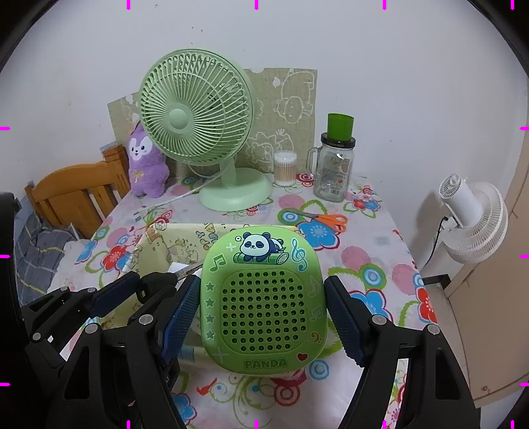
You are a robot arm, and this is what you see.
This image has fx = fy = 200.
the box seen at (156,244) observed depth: 24.9 cm.
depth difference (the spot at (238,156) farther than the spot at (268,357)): 43.8 cm.
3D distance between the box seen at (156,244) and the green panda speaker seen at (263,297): 20.2 cm.
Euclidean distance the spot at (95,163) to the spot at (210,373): 75.8 cm.
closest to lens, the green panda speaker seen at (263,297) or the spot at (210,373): The green panda speaker seen at (263,297).
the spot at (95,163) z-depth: 52.7 cm.
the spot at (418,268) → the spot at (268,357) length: 77.6 cm.
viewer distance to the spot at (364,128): 44.5 cm.
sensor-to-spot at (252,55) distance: 34.7 cm.
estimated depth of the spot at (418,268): 59.2 cm.
